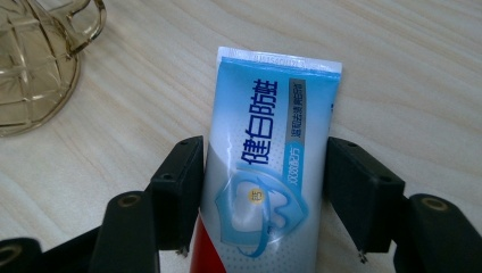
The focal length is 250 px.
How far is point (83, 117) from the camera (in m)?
0.13
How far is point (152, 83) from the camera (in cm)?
12.8
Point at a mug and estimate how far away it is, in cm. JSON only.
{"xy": [35, 63], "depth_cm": 10.8}
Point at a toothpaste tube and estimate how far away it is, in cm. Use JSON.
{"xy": [267, 165], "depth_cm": 9.3}
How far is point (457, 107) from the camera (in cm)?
11.3
